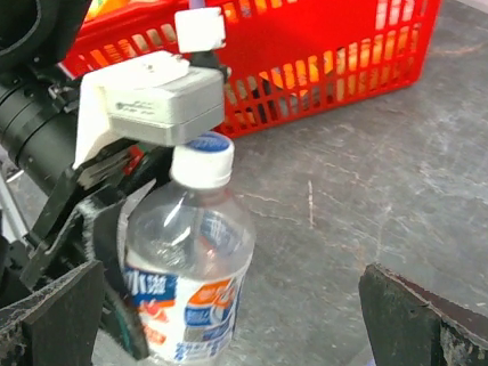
Prompt: Give me the side offset to the white cap @ [202, 161], measured from the fingertips. Answer in centimeters.
Response: left: 1.4 centimetres

Prompt: How far must you still advance to be level with the white cap @ [202, 161]?
(1) 33.9 centimetres
(2) 16.1 centimetres
(3) 3.6 centimetres
(4) 7.6 centimetres
Response: (4)

